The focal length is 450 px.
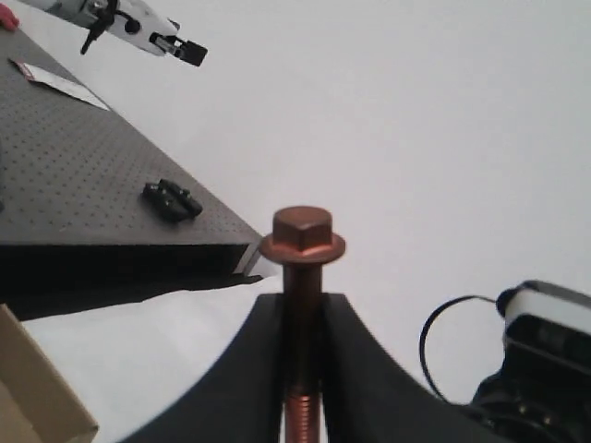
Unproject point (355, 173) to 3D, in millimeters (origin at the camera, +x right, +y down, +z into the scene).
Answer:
(113, -54, 874)

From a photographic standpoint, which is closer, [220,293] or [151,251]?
[151,251]

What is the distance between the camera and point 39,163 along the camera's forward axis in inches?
26.53

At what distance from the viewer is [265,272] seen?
3.169 ft

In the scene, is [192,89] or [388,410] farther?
[192,89]

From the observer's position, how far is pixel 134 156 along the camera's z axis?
3.101 feet

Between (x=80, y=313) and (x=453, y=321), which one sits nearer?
(x=80, y=313)

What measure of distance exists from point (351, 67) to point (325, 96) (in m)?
0.073

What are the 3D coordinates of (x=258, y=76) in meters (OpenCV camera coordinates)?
(-0.083, -0.272, 0.986)

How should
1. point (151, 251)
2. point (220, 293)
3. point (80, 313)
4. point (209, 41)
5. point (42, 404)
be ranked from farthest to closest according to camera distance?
point (209, 41) > point (220, 293) > point (151, 251) > point (80, 313) > point (42, 404)

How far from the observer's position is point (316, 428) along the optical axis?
11.0 cm

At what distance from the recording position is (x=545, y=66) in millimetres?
735

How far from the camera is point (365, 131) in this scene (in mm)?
868

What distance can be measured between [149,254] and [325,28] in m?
0.563

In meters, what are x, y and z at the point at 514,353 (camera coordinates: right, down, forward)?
(0.123, 0.085, 0.258)

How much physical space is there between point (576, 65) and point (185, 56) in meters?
0.599

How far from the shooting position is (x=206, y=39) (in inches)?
41.69

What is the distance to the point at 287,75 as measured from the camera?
0.951 metres

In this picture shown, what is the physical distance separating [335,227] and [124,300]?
41.9cm

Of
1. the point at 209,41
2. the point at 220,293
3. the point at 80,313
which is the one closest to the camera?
the point at 80,313

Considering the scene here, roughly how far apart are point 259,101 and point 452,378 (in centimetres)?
65.3

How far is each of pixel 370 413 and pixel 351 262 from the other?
2.671 ft

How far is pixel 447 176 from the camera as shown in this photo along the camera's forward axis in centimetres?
79.4
